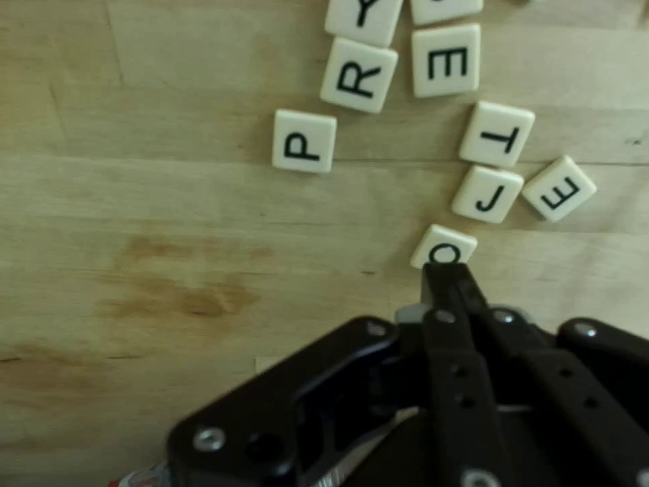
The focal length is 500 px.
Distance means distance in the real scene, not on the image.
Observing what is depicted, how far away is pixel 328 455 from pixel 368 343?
0.083 feet

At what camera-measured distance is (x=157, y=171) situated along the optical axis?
0.166 metres

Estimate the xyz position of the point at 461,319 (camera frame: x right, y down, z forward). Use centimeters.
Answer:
(3.5, 2.0, 12.5)

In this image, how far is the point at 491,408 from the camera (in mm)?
85

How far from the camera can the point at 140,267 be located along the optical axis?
191mm

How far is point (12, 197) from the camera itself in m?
0.173

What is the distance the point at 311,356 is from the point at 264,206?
76 millimetres

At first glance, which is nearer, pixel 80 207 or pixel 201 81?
pixel 201 81

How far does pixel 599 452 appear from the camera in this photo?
0.072m

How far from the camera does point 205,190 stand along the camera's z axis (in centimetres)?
17.0

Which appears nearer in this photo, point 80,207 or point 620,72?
point 620,72

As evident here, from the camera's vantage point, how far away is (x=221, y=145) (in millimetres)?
160

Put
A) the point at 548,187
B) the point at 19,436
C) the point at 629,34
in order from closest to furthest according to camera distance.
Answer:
the point at 629,34 < the point at 548,187 < the point at 19,436

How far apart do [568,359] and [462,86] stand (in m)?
0.083

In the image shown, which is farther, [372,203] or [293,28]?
[372,203]

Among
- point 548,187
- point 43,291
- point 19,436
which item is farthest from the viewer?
point 19,436

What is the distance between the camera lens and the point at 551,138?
0.157 metres

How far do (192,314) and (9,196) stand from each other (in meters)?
0.075

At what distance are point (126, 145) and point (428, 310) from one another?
0.351ft

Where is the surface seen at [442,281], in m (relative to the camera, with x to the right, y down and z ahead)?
(0.036, 0.012, 0.150)

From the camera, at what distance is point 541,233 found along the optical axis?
0.178m

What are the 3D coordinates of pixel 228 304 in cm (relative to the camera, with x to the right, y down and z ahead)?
(-3.8, 2.4, 20.1)

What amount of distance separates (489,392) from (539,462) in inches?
0.55
